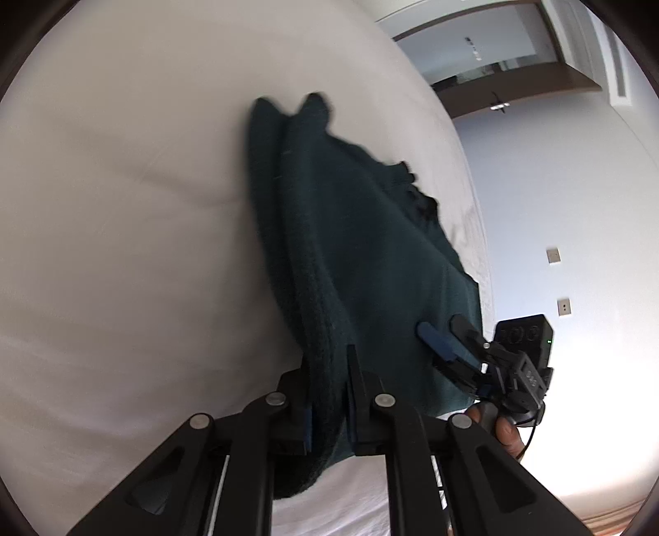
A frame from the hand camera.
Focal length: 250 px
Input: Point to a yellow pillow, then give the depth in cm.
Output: No yellow pillow in view, so I can't say.
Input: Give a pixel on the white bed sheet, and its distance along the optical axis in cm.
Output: <123, 206>, 8 centimeters
